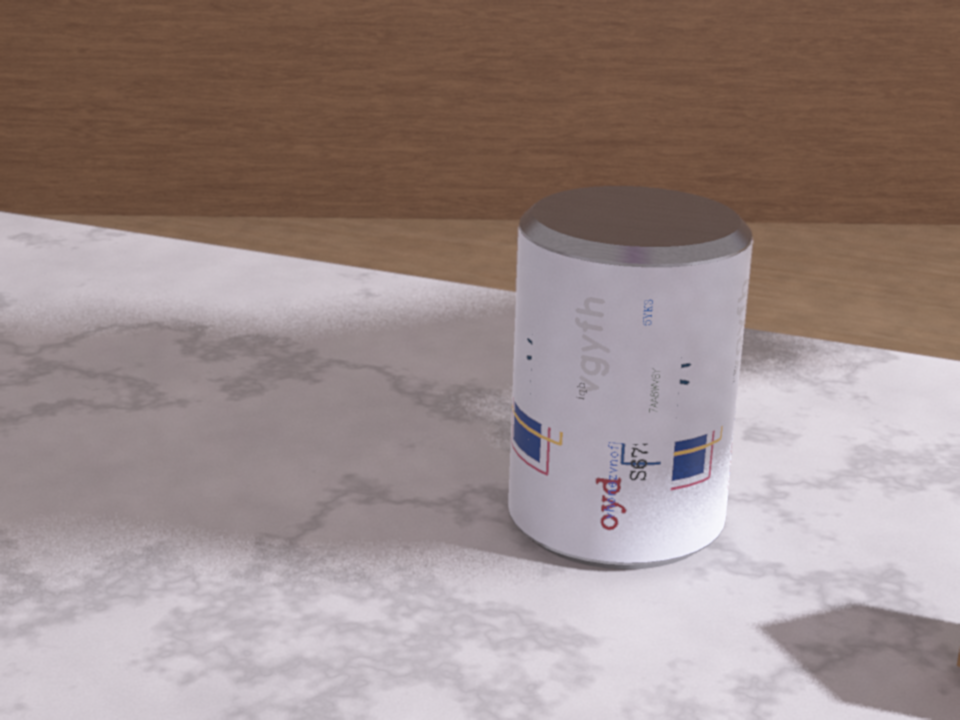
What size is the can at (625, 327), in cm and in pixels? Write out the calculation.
Real span ≈ 12.6 cm
Edges: (602, 567), (640, 187)
Apparent span = sqrt((640 - 602)^2 + (567 - 187)^2) = 382 px
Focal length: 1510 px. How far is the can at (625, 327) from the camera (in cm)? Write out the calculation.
Distance from the camera = focal length * real span / apparent span = 1510 * 12.6 / 382 = 49.8 cm
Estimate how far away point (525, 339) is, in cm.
48.0
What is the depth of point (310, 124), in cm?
377.6
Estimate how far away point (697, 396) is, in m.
0.47
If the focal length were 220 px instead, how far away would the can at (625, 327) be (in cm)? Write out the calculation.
Distance from the camera = focal length * real span / apparent span = 220 * 12.6 / 382 = 7.3 cm
